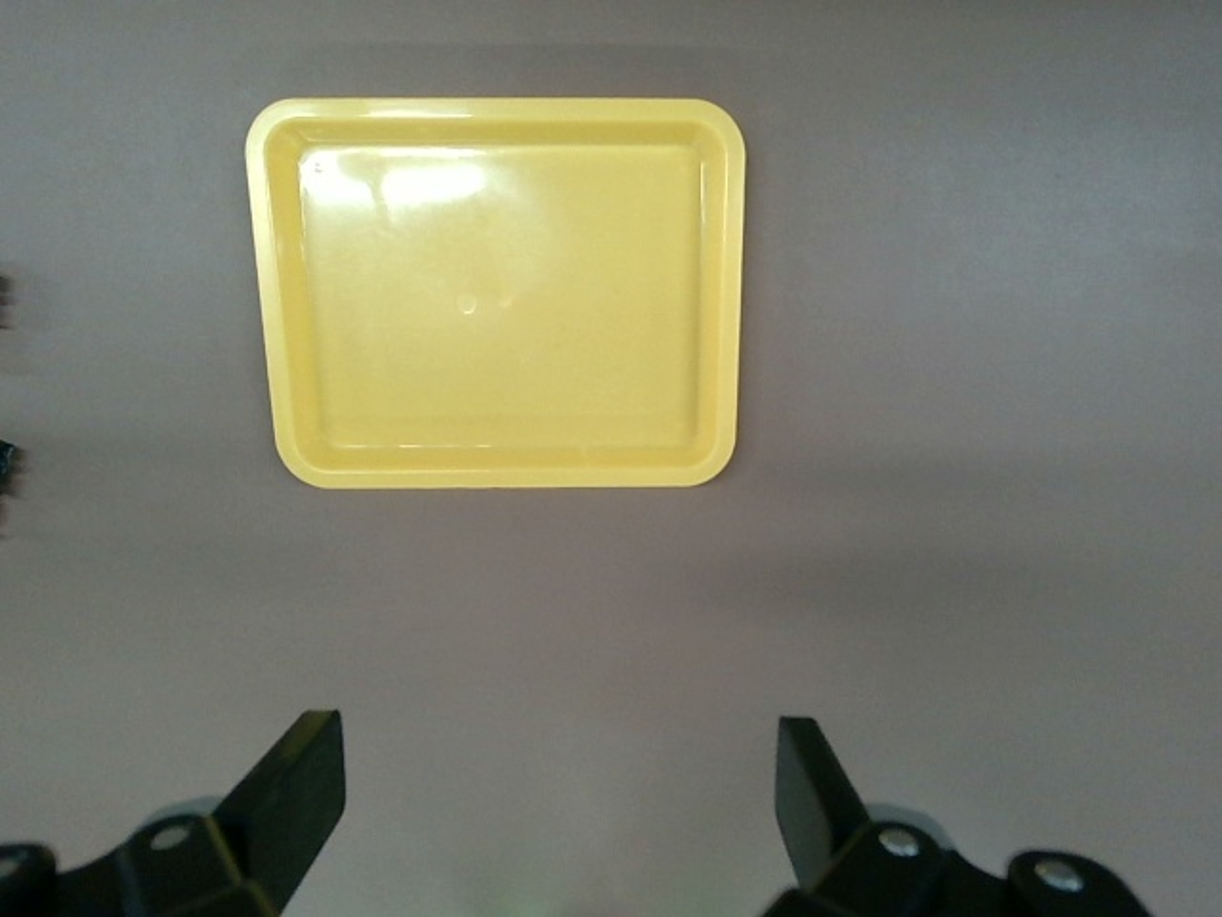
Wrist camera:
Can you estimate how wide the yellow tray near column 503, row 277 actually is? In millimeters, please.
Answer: 334 mm
